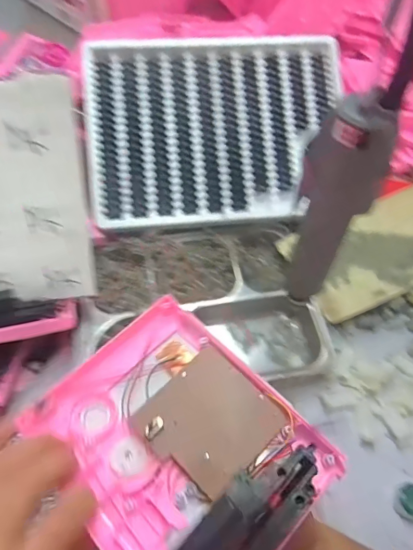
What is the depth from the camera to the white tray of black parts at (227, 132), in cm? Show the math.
Opposite edges: (84, 96), (341, 96)
True size parallel to the image plane ~ 34.5 cm
Apparent size = 341 - 84 = 257 px
Focal length ~ 420 px
Distance = focal length * true size / apparent size = 420 * 34.5 / 257 = 56.4 cm
